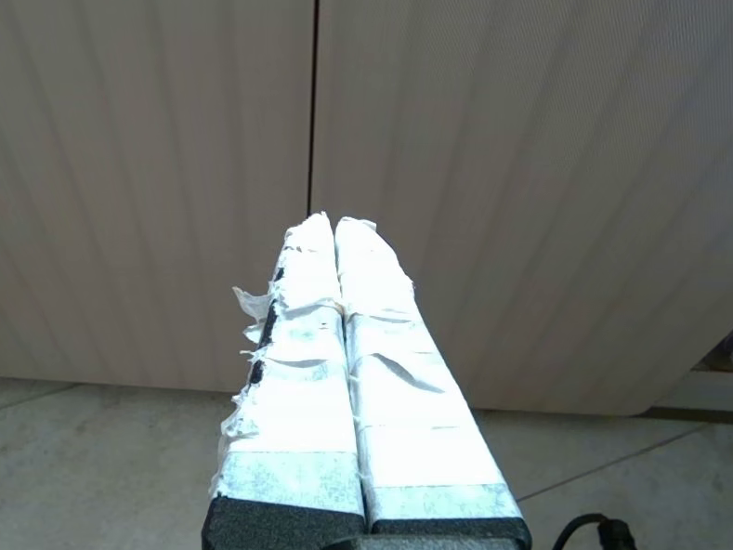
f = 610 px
further back: point (686, 87) or point (71, 229)	point (71, 229)
range to point (295, 27)	36.8 cm
farther item, point (719, 347) vs point (513, 158)	point (719, 347)
lens-to-point (222, 96) distance	40.5 cm
3D dist point (513, 158) to point (71, 229)	37.3 cm
